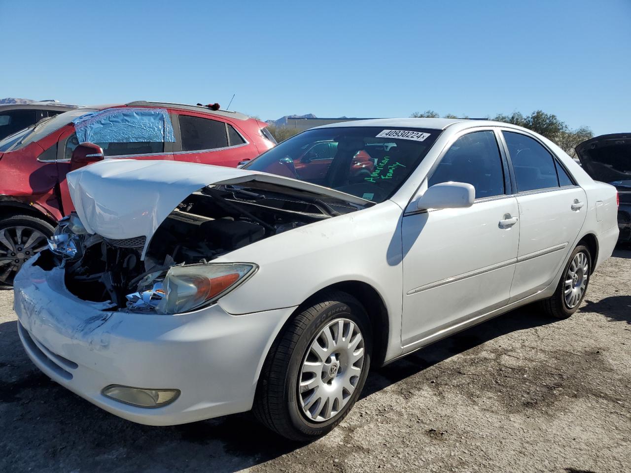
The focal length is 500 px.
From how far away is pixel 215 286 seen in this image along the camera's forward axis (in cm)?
213

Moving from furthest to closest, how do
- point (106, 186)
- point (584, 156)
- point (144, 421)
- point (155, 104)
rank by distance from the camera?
point (584, 156) → point (155, 104) → point (106, 186) → point (144, 421)

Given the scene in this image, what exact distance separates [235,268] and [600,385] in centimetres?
259

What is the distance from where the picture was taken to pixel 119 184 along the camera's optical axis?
8.58ft

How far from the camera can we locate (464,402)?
117 inches

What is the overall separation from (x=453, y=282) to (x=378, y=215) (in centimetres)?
71

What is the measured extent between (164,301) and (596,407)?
256 centimetres

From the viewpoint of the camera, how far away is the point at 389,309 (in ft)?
8.89

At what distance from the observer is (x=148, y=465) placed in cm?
230

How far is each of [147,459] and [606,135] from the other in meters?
7.33

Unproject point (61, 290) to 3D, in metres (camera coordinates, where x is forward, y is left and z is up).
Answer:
(2.59, 1.30, -0.28)

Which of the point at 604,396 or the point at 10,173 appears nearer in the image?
the point at 604,396

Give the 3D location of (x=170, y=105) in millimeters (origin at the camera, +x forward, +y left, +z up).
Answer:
(5867, 1681, 1521)

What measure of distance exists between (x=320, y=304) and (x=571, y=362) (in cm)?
225

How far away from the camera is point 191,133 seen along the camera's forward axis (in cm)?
582

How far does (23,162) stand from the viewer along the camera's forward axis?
4.73m

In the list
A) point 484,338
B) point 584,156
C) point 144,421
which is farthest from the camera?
point 584,156

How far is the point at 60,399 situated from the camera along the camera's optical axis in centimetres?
283

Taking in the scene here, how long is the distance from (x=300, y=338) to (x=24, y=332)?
5.25 feet

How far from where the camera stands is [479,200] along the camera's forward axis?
3.31 metres

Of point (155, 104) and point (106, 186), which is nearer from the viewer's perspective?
point (106, 186)

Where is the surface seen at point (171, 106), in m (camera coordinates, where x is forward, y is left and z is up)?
(5.84, 1.67, 1.50)

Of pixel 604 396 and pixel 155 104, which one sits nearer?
pixel 604 396
